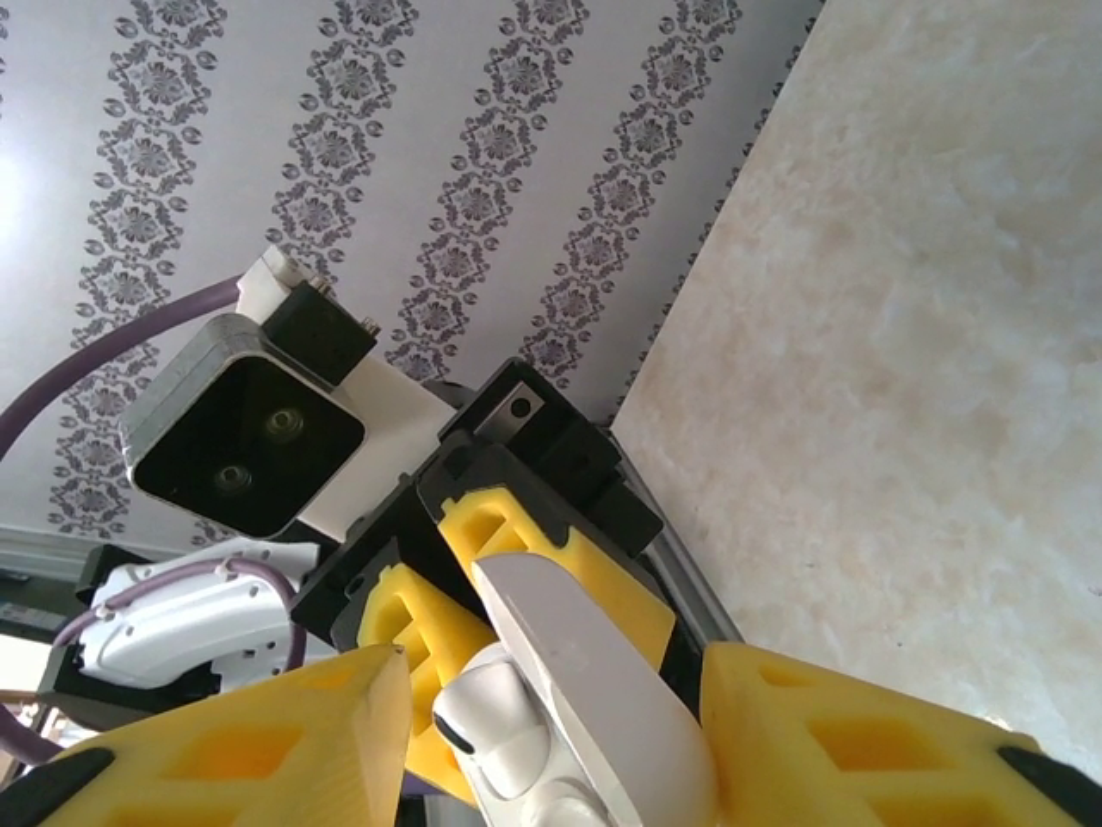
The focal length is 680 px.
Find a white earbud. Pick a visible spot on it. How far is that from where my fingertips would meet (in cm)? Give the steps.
Where the fingertips would meet: pixel (555, 676), depth ~ 9.3 cm
White earbud: pixel (488, 715), depth ~ 10.9 cm
Forward = object depth - fingertip depth = 10.9 - 9.3 = 1.6 cm
Right of the fingertips ~ -1.1 cm
Down from the fingertips ~ 1.2 cm
Distance = sqrt(forward**2 + right**2 + down**2) = sqrt(1.6**2 + (-1.1)**2 + 1.2**2) = 2.3 cm
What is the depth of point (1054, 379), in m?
0.328
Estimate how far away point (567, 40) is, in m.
0.591
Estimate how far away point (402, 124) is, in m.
0.591
